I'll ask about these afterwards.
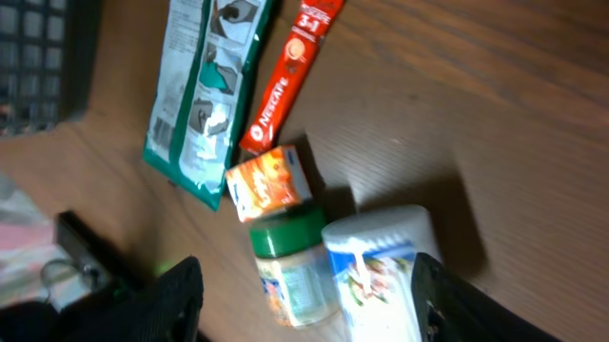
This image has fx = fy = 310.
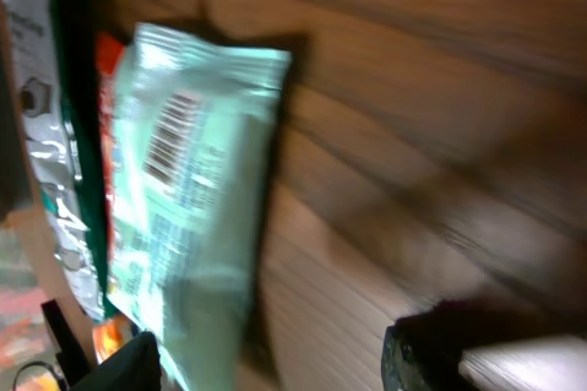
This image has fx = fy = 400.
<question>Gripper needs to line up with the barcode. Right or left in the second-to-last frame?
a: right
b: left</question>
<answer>b</answer>
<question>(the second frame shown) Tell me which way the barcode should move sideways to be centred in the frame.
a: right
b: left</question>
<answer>a</answer>
